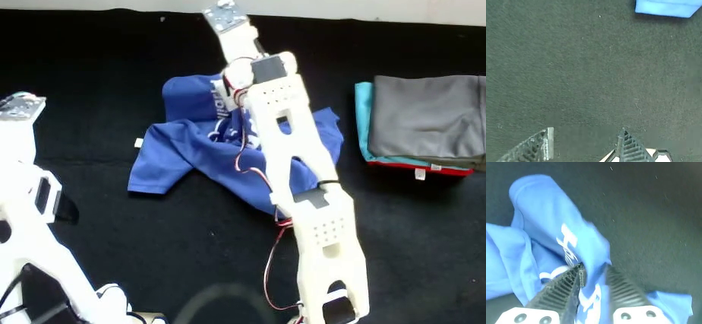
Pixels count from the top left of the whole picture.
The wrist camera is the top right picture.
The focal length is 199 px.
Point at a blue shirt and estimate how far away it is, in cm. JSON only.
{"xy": [667, 7], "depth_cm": 19.1}
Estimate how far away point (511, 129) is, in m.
0.252
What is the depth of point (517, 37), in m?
0.209
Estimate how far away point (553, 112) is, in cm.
24.2
